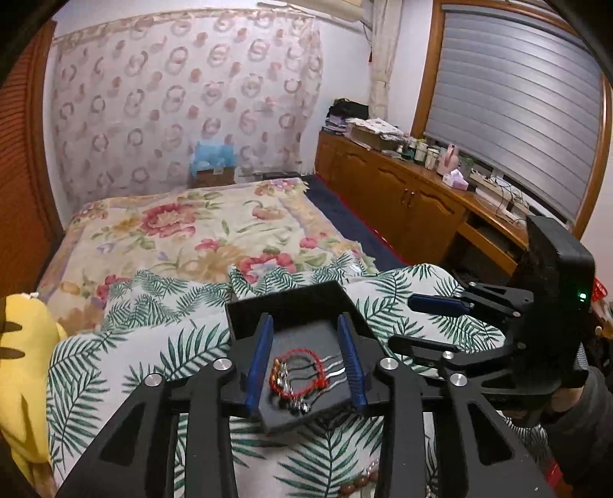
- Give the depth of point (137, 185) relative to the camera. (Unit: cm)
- ~147.7 cm.
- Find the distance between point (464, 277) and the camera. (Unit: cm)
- ~132.9 cm.
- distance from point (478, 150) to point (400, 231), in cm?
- ~87.5 cm.
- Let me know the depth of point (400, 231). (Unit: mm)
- ~1479 mm.
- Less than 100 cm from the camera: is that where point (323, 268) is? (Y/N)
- Y.
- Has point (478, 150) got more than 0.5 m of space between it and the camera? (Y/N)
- Y.
